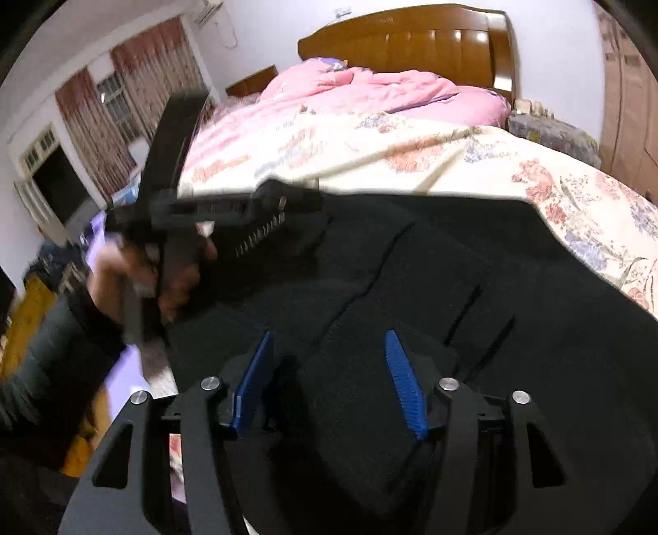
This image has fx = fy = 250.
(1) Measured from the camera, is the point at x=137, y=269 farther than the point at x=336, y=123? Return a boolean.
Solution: false
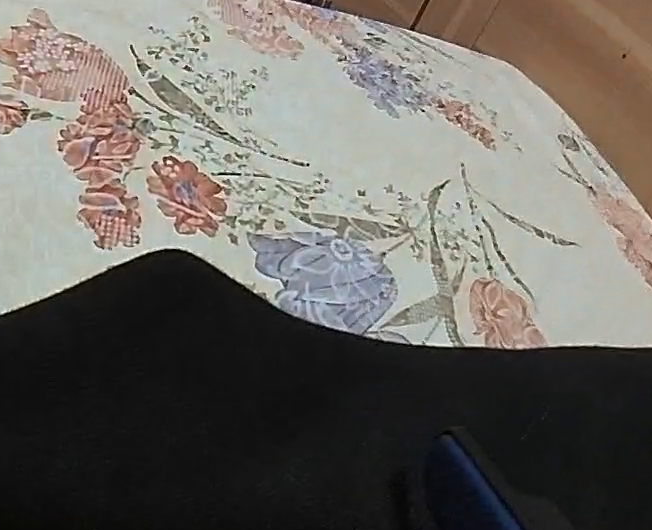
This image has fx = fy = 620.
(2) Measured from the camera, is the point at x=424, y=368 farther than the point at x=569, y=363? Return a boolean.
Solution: false
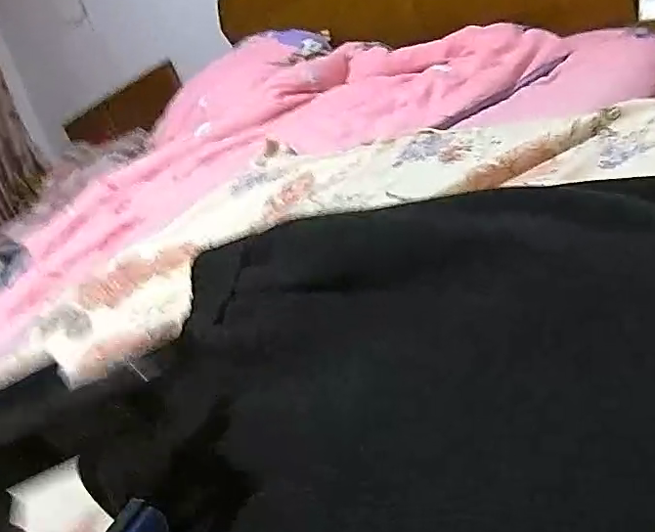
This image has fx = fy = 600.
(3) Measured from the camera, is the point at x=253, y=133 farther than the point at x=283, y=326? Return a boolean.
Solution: true
